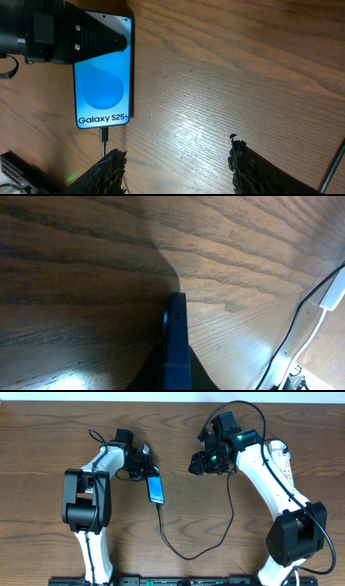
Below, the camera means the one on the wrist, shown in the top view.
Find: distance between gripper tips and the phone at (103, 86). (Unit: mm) Approx. 180mm.
